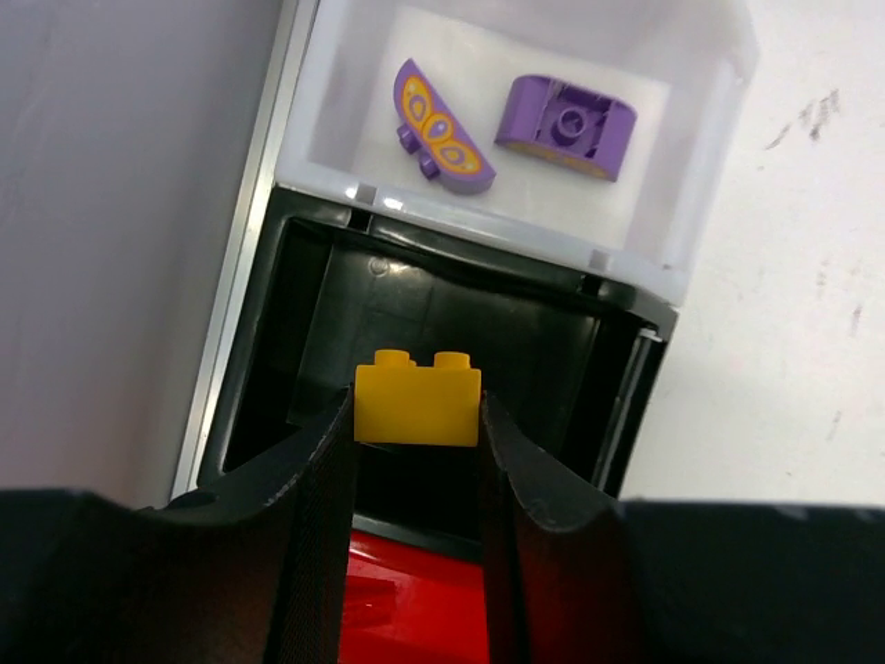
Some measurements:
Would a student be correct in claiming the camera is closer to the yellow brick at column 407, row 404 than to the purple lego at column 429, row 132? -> yes
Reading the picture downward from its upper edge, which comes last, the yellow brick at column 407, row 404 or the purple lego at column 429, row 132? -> the yellow brick
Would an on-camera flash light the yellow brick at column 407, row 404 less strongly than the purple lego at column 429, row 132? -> no
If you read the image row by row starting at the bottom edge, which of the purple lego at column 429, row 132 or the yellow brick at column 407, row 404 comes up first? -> the yellow brick
